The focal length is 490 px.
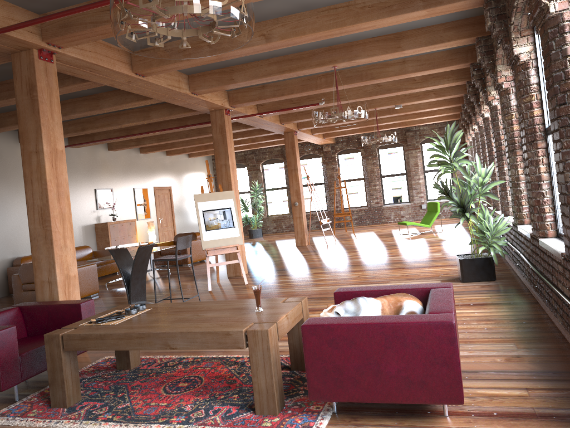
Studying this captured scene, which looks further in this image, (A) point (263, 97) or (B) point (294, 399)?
(A) point (263, 97)

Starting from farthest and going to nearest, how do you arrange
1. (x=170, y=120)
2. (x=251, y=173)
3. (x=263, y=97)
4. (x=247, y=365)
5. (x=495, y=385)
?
1. (x=251, y=173)
2. (x=170, y=120)
3. (x=263, y=97)
4. (x=247, y=365)
5. (x=495, y=385)

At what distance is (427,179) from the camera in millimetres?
17000

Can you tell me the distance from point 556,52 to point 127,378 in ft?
13.4

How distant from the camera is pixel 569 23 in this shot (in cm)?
332

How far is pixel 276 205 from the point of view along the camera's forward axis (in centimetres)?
1872

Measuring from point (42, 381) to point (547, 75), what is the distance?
4.78 meters

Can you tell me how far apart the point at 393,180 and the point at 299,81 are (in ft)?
31.4

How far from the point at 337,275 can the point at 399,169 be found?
1002 cm

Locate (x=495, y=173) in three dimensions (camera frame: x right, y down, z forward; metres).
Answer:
(3.80, -0.33, 8.91)

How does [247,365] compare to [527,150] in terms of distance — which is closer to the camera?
[247,365]

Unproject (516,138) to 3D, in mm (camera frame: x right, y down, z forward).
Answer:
(2874, -652, 6112)

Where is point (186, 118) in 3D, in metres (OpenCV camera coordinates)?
(-2.19, -1.61, 10.94)

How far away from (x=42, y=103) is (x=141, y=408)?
3.15 metres

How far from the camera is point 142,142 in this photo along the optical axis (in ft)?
42.7

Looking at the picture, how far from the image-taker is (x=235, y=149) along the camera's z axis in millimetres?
16948

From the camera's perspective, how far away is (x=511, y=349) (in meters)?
3.78

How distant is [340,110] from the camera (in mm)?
6639

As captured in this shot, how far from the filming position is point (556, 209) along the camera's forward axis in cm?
463

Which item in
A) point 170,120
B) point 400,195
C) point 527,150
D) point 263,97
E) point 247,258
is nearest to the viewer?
point 527,150

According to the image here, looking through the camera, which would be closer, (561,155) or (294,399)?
(294,399)

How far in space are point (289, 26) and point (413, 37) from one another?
1948 mm

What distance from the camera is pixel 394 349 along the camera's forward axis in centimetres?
271
